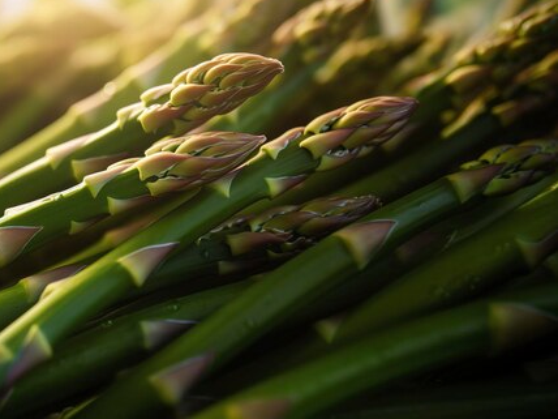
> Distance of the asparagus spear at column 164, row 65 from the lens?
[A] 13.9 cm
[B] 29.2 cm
[B] 29.2 cm
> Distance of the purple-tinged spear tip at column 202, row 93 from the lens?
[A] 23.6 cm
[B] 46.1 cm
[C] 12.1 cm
[A] 23.6 cm
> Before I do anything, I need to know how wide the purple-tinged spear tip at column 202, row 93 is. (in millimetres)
13 mm
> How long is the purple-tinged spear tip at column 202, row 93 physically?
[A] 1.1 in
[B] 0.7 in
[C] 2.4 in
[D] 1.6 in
[D] 1.6 in
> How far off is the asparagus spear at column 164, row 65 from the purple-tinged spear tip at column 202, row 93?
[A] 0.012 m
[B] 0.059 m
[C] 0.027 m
[B] 0.059 m
